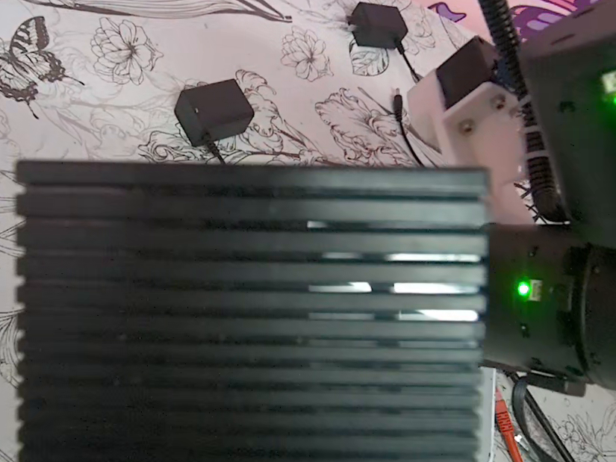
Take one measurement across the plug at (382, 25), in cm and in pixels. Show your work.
True span ≈ 6.0 cm
Edges: (349, 23), (407, 28)
Span in the image = √((407 − 349)² + (28 − 23)²) = 58 px
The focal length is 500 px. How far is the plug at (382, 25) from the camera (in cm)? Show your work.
Depth = focal length × true span / span in the image = 500 × 6.0 / 58 = 51.7 cm
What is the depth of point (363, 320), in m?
0.068
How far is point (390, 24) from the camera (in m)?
0.509
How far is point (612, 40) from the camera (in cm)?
11.9
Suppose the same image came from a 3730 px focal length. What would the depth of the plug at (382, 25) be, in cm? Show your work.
Depth = focal length × true span / span in the image = 3730 × 6.0 / 58 = 385.9 cm
